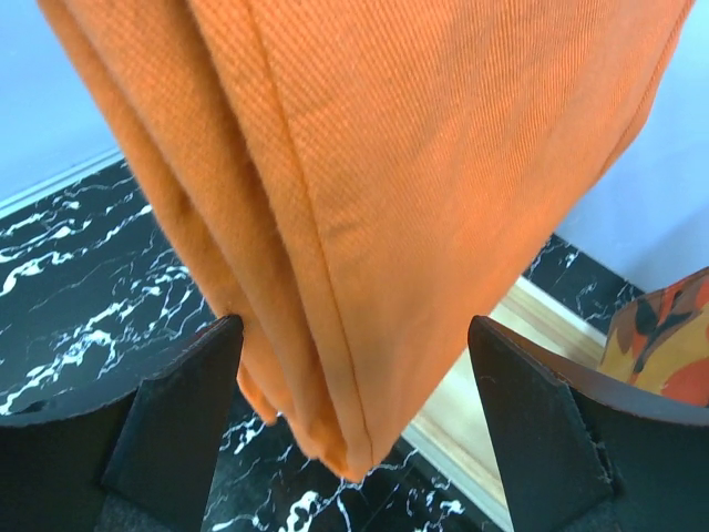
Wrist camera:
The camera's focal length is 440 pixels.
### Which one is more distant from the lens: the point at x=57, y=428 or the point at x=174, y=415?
point at x=174, y=415

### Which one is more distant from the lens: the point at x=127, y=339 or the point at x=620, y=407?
point at x=127, y=339

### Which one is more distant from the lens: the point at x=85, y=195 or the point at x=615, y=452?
point at x=85, y=195

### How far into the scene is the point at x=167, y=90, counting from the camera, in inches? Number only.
3

